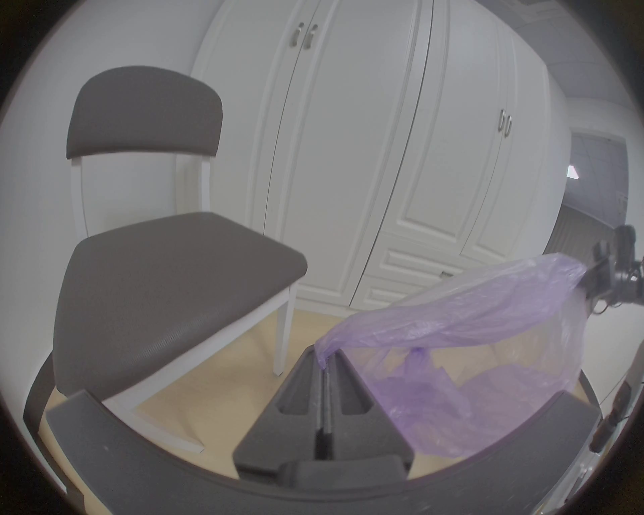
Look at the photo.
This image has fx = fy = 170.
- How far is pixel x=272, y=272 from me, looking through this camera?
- 25.3cm
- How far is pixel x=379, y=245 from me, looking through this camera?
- 61.5cm
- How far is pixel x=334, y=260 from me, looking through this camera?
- 65.3cm
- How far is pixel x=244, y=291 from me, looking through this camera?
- 20.2cm
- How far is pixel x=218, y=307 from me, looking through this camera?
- 16.7cm
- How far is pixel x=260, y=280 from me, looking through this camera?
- 22.9cm
